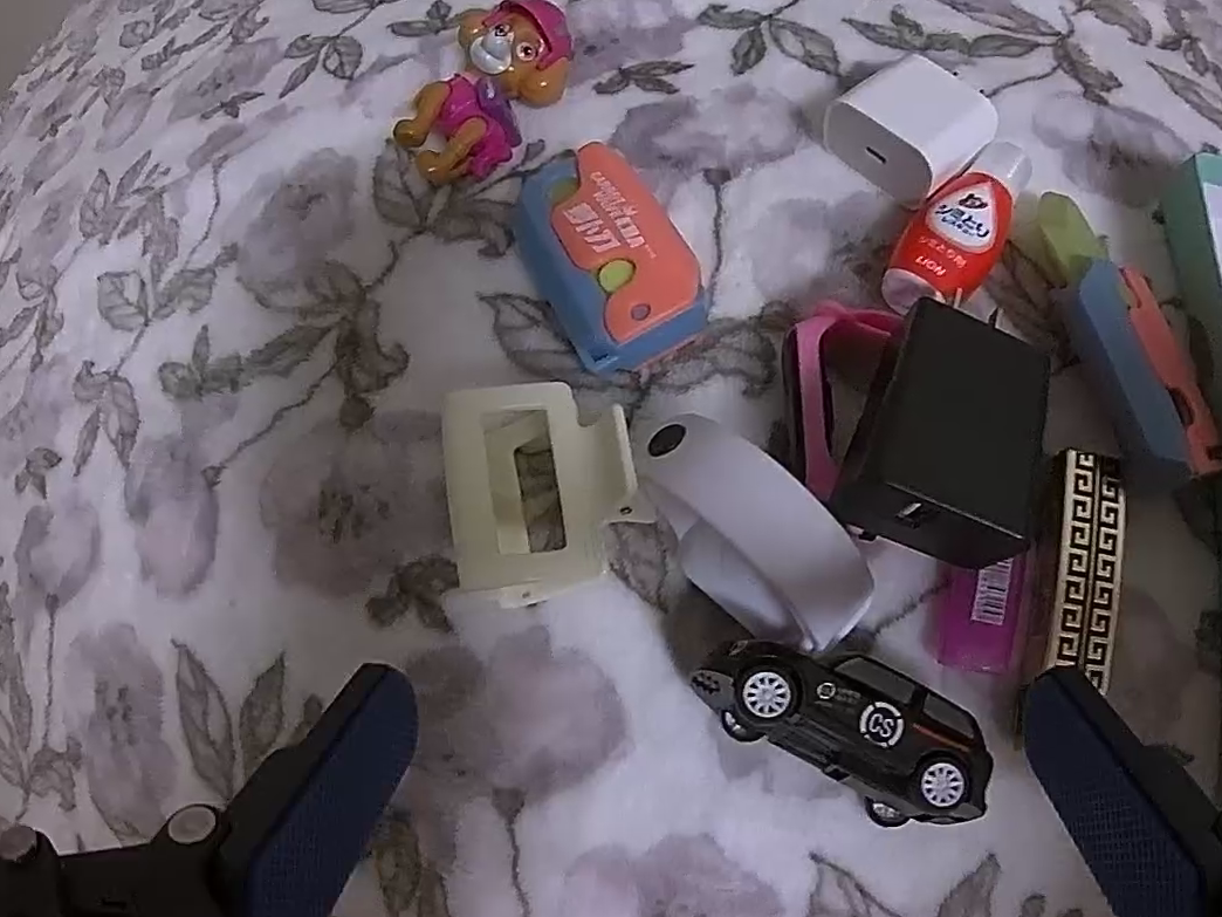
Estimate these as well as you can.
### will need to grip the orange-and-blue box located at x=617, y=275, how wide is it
It's about 41 mm across.

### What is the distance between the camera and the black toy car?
Estimated at 144 mm.

